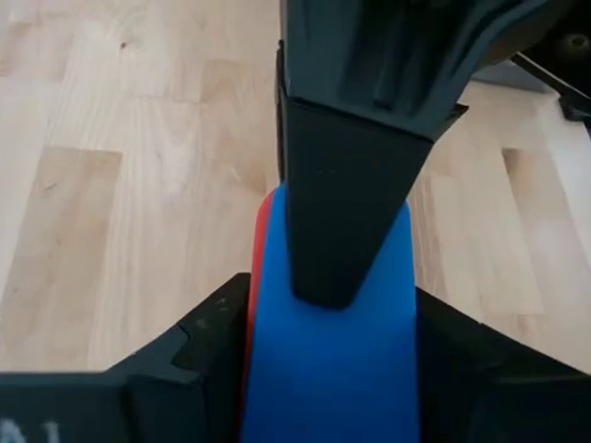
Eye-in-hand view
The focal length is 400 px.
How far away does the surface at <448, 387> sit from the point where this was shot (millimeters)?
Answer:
68 millimeters
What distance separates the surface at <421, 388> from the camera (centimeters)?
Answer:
7.8 centimeters
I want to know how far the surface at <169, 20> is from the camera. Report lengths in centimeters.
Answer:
30.2 centimeters
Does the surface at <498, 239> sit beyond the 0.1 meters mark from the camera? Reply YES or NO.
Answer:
YES
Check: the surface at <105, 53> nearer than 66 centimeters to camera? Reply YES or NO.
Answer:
YES
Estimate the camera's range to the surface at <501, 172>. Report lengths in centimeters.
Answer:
31.4 centimeters
